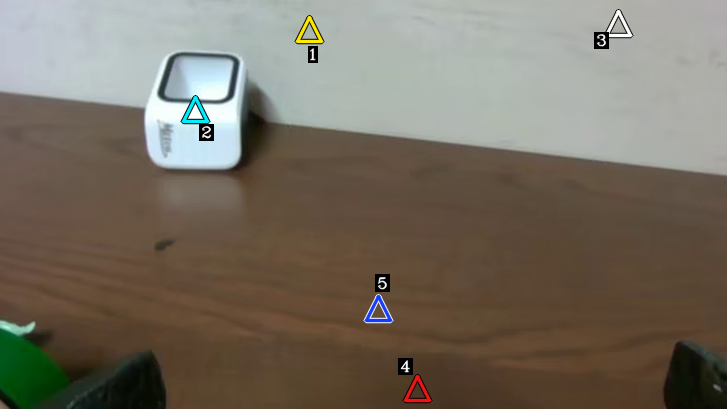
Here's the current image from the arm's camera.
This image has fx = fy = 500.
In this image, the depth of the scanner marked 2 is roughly 47 cm.
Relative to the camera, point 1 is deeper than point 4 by 25 cm.
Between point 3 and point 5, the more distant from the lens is point 3.
